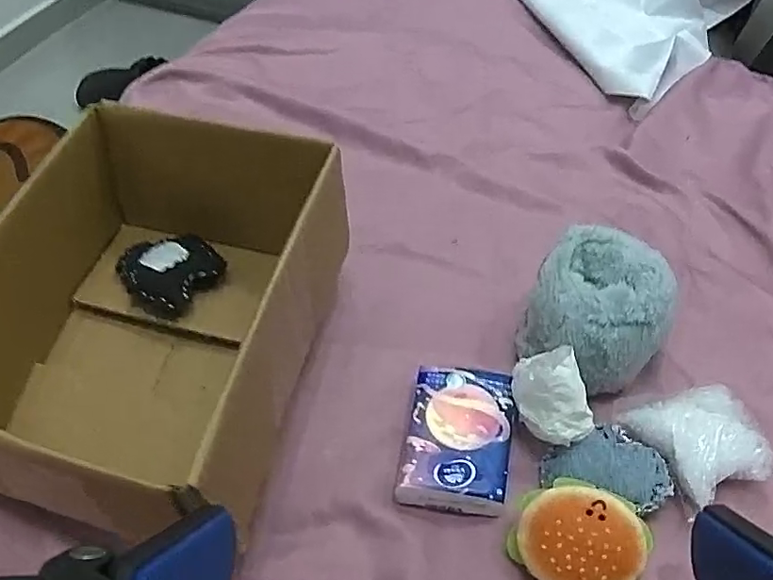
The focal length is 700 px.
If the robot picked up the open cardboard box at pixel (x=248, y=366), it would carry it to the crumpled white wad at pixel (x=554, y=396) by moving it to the right in the frame.
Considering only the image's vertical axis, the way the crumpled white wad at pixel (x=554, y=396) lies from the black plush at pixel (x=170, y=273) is down.
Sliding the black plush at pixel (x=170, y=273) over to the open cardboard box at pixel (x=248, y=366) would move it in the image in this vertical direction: down.
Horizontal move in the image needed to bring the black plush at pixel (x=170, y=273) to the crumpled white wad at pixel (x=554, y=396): right.
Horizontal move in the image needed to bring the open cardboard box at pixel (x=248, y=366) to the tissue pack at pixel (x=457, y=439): right.
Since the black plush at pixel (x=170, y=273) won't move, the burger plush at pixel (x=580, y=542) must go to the left in the image to meet it.
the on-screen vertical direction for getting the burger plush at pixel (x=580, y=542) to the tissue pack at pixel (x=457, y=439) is up
